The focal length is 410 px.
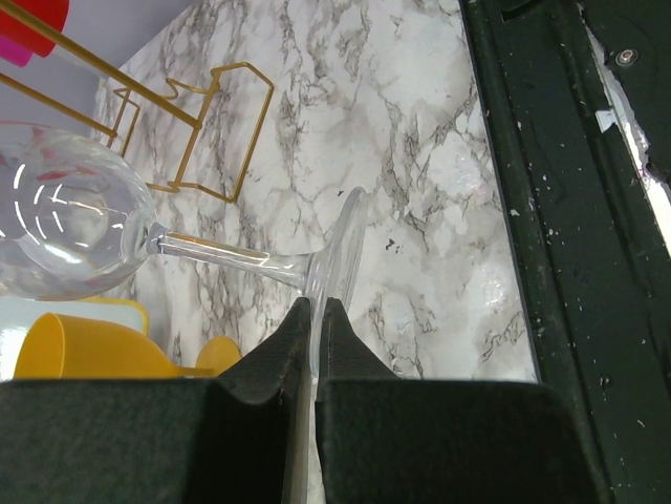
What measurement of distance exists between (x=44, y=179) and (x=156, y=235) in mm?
43

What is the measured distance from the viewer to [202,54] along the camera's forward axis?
0.619m

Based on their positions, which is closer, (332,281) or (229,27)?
(332,281)

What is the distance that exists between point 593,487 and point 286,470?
5.2 cm

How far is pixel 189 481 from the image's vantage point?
0.034 meters

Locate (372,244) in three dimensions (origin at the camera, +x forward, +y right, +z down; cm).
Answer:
(35.5, 2.9, -1.1)

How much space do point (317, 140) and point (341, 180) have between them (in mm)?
62

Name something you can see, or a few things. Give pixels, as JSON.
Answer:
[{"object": "wine glass rack", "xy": [253, 142]}]

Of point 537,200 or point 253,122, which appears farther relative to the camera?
point 253,122

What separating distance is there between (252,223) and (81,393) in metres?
0.430

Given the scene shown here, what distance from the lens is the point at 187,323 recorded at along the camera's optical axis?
47.8 centimetres

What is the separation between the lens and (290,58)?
1.600 ft

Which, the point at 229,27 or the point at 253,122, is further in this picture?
the point at 229,27

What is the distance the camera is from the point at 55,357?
33.6 centimetres

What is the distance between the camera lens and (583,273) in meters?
0.258

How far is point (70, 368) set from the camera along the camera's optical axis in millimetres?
278

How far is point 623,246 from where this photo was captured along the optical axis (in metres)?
0.249

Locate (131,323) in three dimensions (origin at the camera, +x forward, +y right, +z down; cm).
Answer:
(46.6, -23.7, 7.6)
